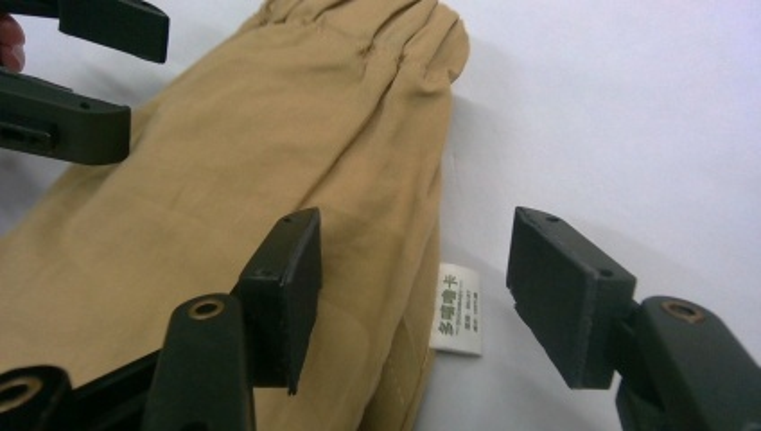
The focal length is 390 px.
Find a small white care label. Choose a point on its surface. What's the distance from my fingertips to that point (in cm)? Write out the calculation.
Where the fingertips would meet: pixel (410, 237), depth ≈ 11.2 cm
Small white care label: pixel (458, 307), depth ≈ 12.1 cm
Forward = object depth − fingertip depth = 12.1 − 11.2 = 0.9 cm
Right of the fingertips ≈ 1.6 cm
Down from the fingertips ≈ 2.2 cm
Straight-line distance = √(forward² + right² + down²) = √(0.9² + 1.6² + 2.2²) = 2.9 cm
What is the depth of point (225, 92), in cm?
15.9
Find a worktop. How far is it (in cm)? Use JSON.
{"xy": [629, 108], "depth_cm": 14.7}
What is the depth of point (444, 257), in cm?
12.9
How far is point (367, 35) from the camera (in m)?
0.17
